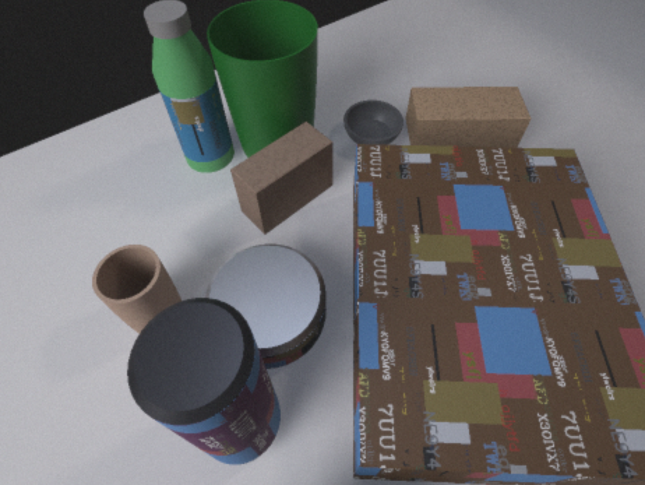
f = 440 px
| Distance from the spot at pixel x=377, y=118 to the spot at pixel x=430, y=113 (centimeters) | 6.6 |
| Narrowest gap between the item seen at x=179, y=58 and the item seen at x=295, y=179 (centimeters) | 5.4 |
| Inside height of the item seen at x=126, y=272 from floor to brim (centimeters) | 5.8 |
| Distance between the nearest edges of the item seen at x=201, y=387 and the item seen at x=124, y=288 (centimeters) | 5.7 |
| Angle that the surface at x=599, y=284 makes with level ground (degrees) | 0 |
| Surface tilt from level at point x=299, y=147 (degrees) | 0 |
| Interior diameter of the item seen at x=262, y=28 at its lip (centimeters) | 8.3 |
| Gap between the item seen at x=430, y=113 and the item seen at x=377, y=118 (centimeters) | 0.7 |
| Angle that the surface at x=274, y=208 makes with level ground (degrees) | 90 |
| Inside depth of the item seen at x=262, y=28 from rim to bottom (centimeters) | 11.5 |
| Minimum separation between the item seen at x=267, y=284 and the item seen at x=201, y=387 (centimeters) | 0.6 |
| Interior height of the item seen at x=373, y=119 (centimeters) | 1.7 |
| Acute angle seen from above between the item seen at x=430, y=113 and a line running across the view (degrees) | 0 |
